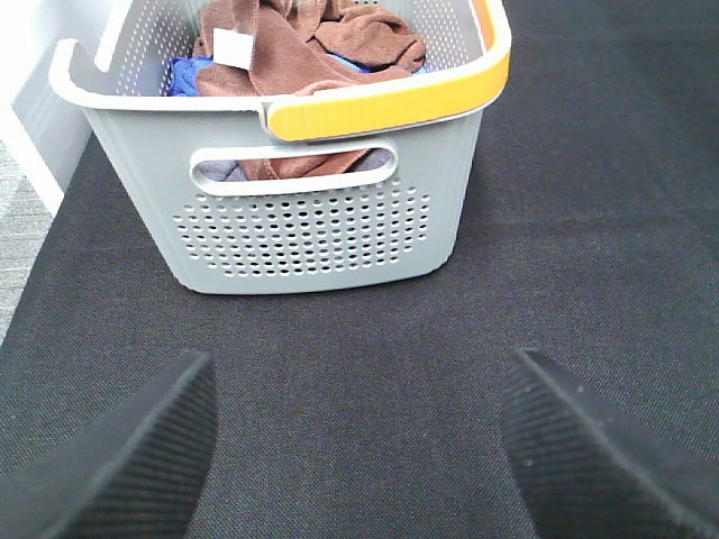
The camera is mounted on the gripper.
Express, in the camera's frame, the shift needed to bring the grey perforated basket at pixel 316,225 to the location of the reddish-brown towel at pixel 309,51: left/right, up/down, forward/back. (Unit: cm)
left by 1.5, then up by 16.1, then forward by 12.9
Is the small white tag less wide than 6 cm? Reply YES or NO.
YES.
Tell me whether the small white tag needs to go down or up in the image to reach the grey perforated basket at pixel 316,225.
down
